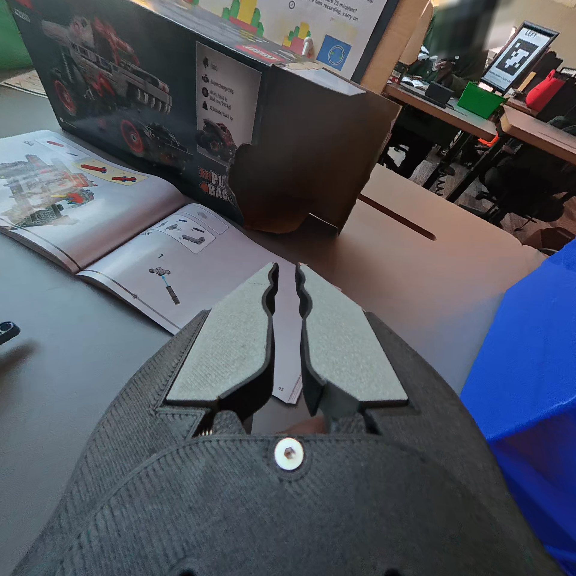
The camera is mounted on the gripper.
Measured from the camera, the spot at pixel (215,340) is 8 centimeters away.
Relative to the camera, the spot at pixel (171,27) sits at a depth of 17 centimeters.
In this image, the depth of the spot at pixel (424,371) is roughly 7 centimeters.
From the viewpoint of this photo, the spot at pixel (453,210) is 46 centimeters away.
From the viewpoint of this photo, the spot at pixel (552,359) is 14 centimeters away.
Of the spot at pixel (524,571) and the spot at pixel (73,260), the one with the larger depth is the spot at pixel (73,260).
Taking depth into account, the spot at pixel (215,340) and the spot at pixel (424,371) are 7 centimeters apart.
